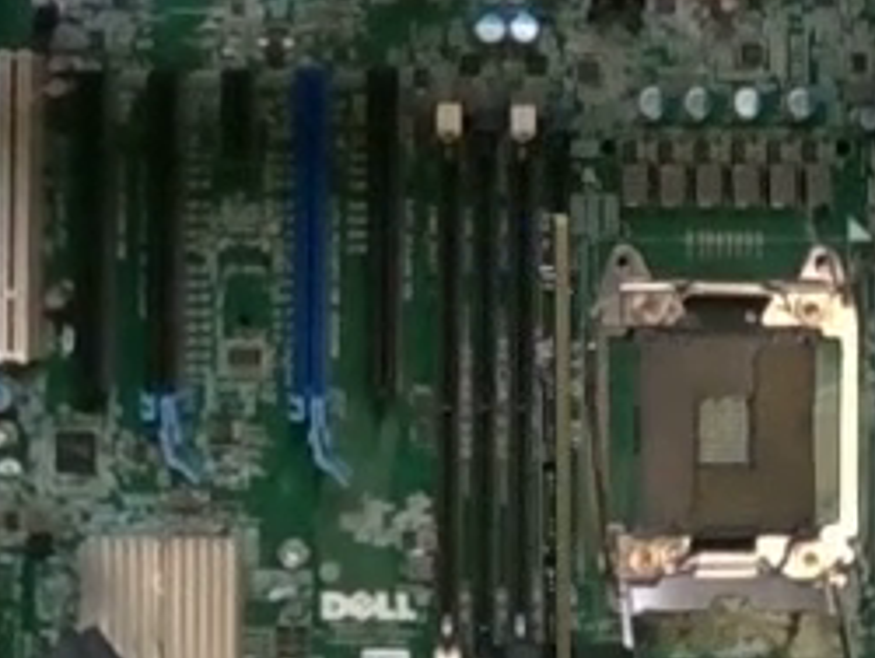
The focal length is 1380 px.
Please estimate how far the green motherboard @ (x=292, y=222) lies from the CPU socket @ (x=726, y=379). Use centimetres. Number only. 13.0
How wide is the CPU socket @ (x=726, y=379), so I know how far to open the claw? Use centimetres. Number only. 7.2
